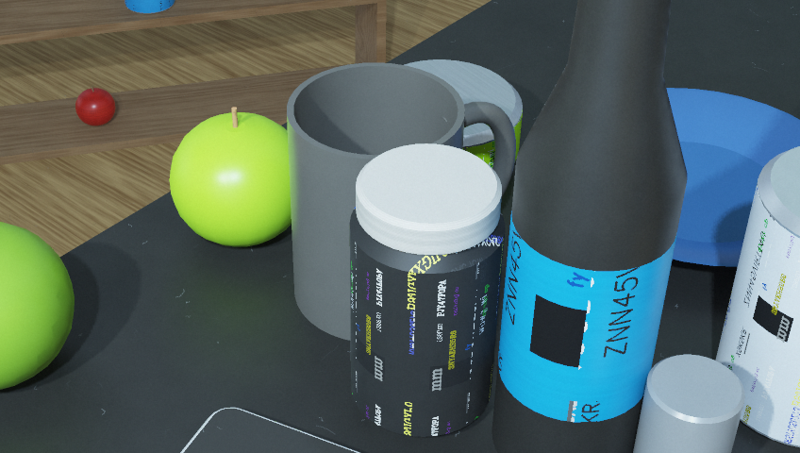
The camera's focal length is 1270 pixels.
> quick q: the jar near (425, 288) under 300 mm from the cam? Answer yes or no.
no
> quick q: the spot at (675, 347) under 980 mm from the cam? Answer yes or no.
yes
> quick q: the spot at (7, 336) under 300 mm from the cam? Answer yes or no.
no
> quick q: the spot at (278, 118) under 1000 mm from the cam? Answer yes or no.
no
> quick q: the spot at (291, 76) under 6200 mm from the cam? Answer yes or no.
yes
